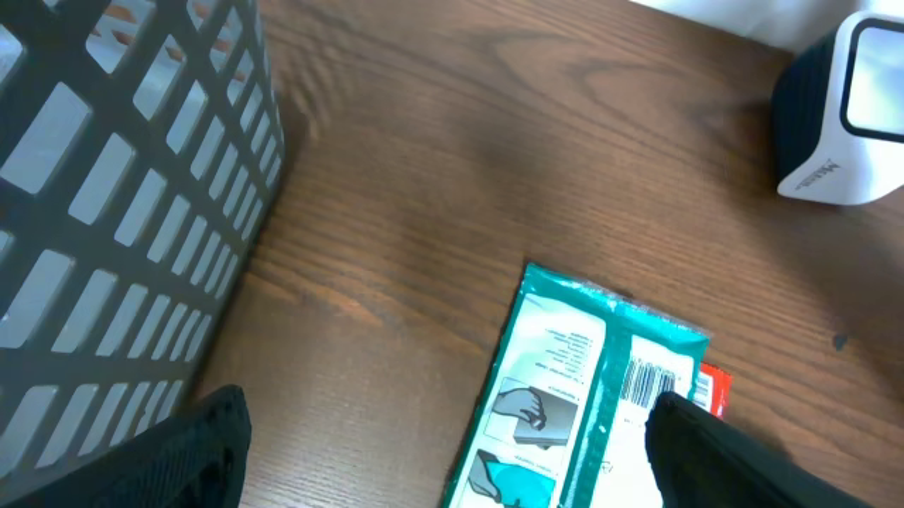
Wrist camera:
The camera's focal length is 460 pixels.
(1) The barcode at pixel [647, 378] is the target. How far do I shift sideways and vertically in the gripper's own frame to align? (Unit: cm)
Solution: right by 12.9 cm, down by 13.7 cm
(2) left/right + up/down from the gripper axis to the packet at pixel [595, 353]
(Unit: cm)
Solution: right by 9.4 cm, down by 12.2 cm
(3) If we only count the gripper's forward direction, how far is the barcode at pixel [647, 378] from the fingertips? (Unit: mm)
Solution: 168 mm
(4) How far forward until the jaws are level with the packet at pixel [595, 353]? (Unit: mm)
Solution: 176 mm
